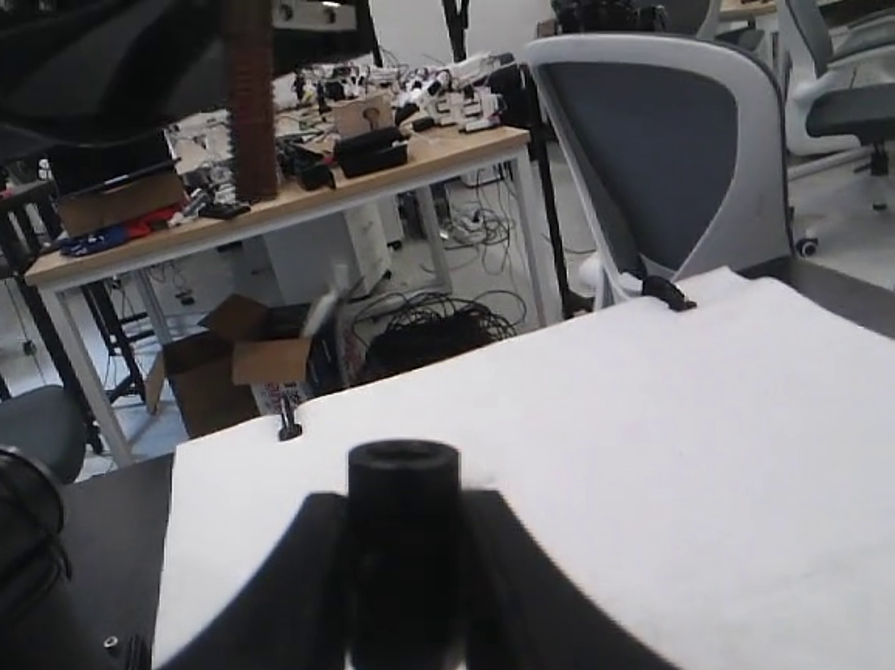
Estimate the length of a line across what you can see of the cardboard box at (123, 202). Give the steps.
Actual size ≈ 28.2 cm
Edges: (61, 219), (183, 187)
Size in the image = √((183 - 61)² + (219 - 187)²) = 126 px
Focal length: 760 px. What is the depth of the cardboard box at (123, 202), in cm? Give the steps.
Distance = focal length · actual size / size in the image = 760 · 28.2 / 126 = 170.1 cm
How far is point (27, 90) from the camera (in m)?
0.168
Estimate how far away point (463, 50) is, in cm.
215.6
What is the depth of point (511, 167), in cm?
189.4
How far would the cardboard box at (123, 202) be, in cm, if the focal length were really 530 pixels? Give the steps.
Distance = focal length · actual size / size in the image = 530 · 28.2 / 126 = 118.6 cm
